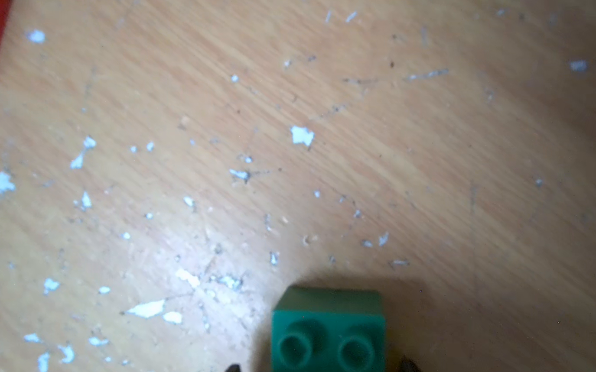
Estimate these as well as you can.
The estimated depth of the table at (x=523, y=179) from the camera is 8.3 centimeters.
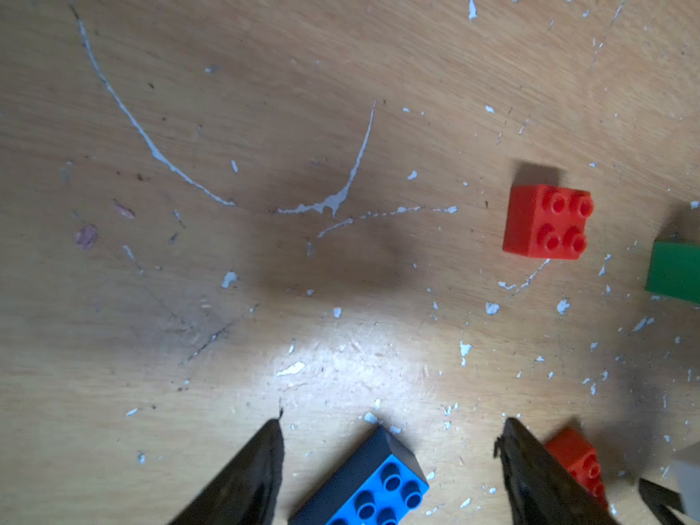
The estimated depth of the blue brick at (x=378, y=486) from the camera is 13.7 centimeters.
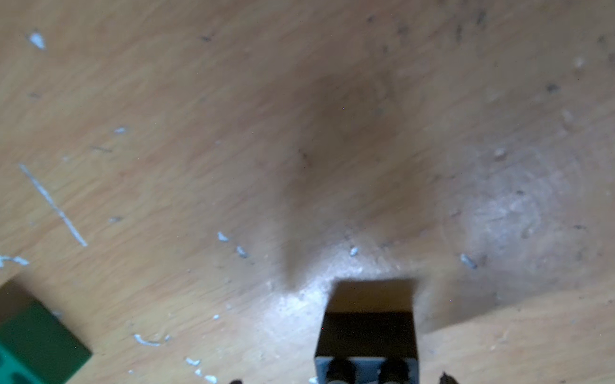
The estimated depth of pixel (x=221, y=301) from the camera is 11.7 centimeters.
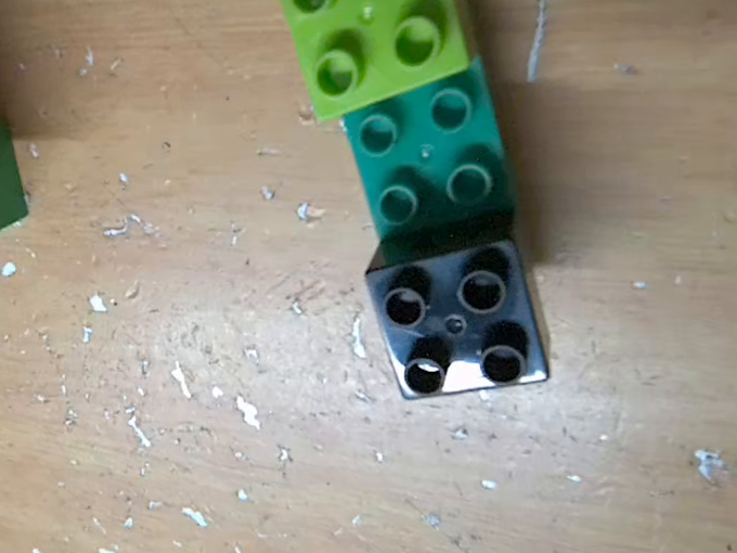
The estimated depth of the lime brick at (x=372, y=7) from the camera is 15.0 centimeters.
